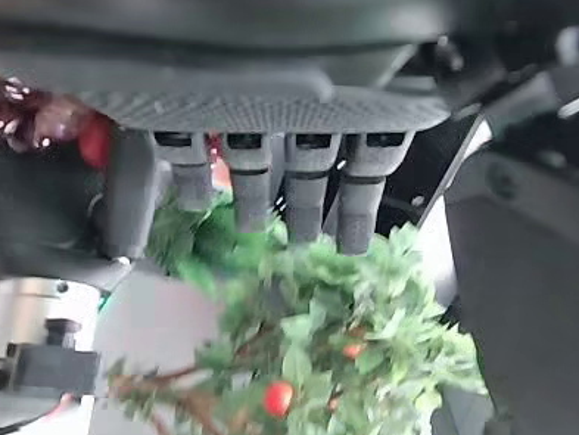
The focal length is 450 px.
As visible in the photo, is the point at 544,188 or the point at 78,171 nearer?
the point at 544,188

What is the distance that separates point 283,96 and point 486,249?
4.7 centimetres

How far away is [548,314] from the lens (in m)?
0.07

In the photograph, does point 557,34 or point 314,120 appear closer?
point 557,34

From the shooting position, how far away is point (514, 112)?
7.3cm

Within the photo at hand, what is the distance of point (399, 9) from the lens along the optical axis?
0.05m

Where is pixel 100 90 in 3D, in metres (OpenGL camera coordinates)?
(-0.027, 0.018, -0.066)

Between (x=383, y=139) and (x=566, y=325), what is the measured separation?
0.07 meters

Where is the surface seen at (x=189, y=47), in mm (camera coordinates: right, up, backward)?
(-12, 20, -57)

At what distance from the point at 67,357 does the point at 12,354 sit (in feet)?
0.09

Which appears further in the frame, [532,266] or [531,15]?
[532,266]

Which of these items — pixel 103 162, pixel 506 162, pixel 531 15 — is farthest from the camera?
pixel 103 162

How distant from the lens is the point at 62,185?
9.94 inches

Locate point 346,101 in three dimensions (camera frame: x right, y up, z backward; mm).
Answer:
(9, 17, -72)

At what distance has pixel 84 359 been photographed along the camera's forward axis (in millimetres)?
227

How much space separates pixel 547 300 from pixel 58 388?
0.23 metres

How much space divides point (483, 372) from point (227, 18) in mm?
83

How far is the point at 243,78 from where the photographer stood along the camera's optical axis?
0.209 ft

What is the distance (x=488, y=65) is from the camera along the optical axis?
0.201 feet

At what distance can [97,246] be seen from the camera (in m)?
0.26

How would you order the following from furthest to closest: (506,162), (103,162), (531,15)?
(103,162) > (506,162) > (531,15)

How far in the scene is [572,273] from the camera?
0.07 metres

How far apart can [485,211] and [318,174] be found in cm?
7.8
